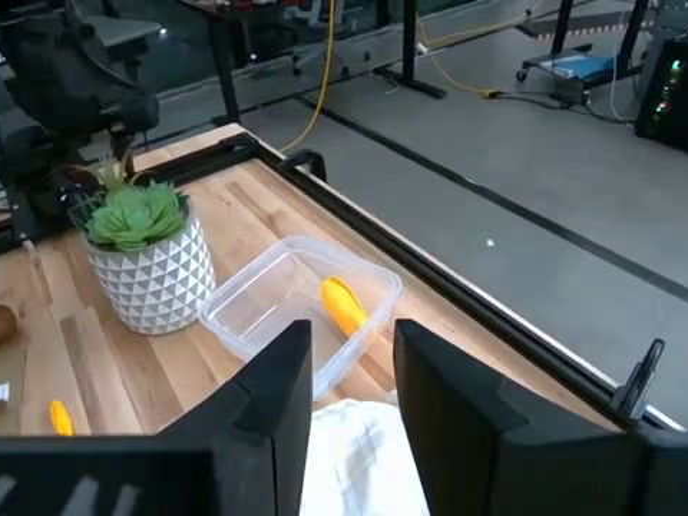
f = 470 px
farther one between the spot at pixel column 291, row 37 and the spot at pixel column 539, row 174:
the spot at pixel column 291, row 37
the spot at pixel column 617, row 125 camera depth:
2.83 meters
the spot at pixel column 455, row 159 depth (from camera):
2.61 meters
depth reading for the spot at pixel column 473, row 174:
2.49 meters
